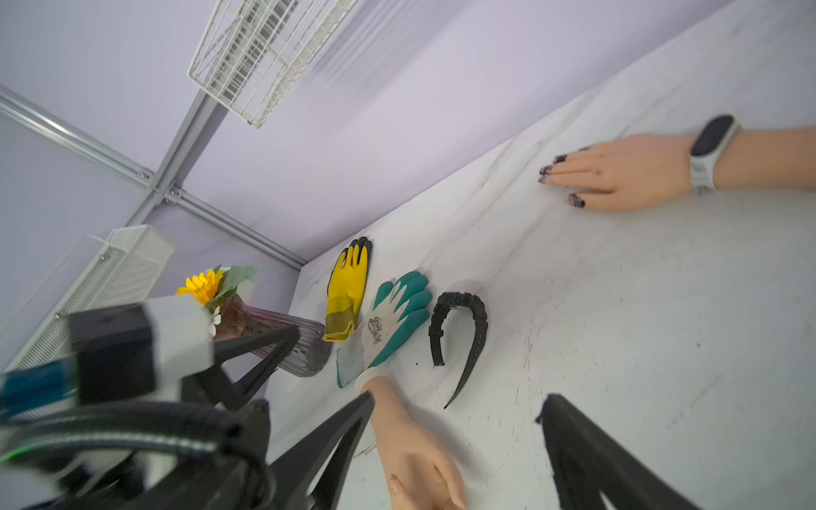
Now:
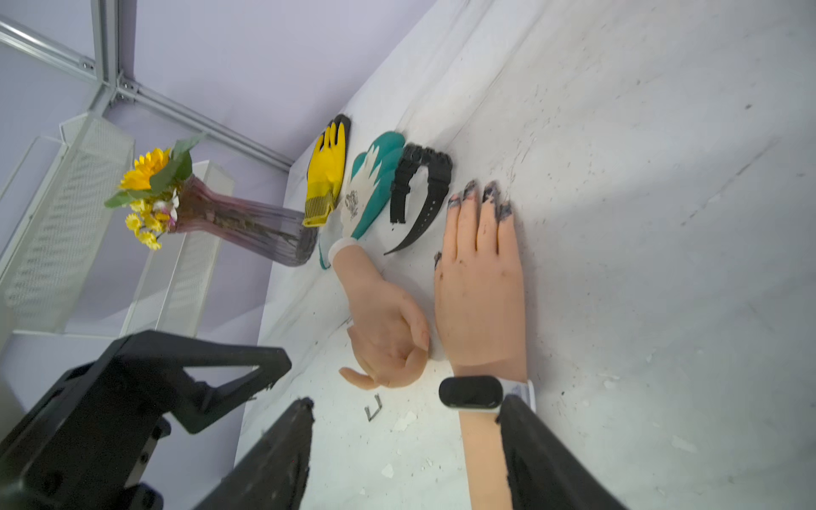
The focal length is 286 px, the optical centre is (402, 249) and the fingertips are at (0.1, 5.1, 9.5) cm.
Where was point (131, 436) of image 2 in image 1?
out of view
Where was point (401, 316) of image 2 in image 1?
[436, 468]
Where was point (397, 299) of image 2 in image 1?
[431, 448]
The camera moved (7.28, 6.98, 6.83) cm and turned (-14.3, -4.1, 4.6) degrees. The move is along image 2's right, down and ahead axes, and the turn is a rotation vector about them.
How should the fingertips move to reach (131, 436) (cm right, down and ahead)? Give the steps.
Match in image 1: out of view, so can't triangulate
Depth ~ 14.7 cm
Right of the camera ~ -14.0 cm
Down from the camera ~ 9.0 cm
From the fingertips = (right, down, depth) - fingertips = (-14.0, 9.0, 14.7) - (0.1, 5.1, 9.5) = (-14.1, 3.9, 5.2) cm
Is that point where the fingertips would close? no
